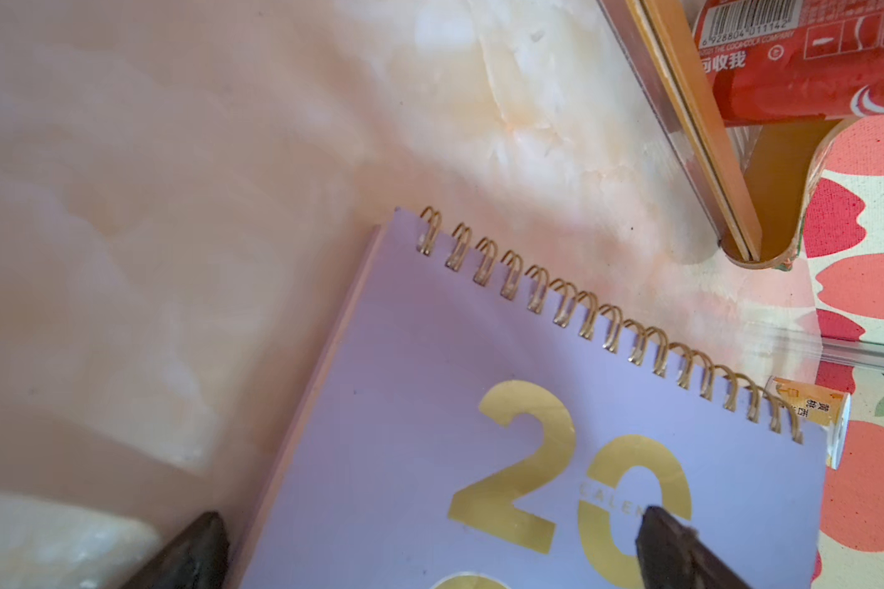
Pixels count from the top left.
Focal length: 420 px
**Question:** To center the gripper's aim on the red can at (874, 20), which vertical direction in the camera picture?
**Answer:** Looks like up.

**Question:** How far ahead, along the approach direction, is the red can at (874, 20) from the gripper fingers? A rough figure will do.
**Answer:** 12 centimeters from the fingertips.

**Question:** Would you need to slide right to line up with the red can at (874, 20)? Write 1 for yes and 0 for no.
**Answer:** 1

